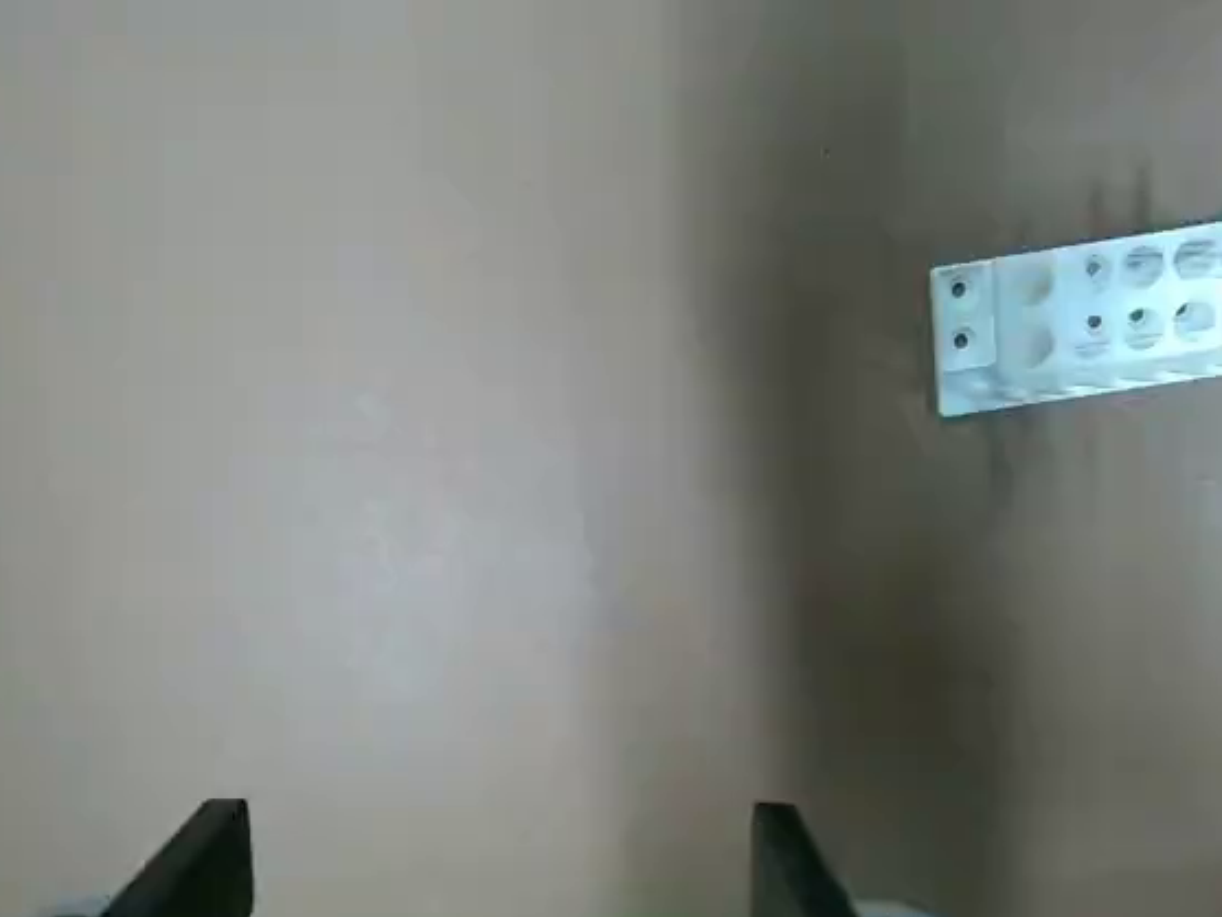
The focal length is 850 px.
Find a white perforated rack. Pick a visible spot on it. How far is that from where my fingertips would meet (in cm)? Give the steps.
Where the fingertips would meet: at (507, 814), depth ≈ 15.6 cm
White perforated rack: at (1150, 308), depth ≈ 51.1 cm
Ahead = object depth − fingertip depth = 51.1 − 15.6 = 35.5 cm
Right of the fingertips ≈ 37.1 cm
Down from the fingertips ≈ -19.0 cm
Straight-line distance = √(ahead² + right² + down²) = √(35.5² + 37.1² + (-19.0)²) = 54.8 cm
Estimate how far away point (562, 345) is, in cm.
58.3
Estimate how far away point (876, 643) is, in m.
0.63
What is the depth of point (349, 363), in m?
0.59
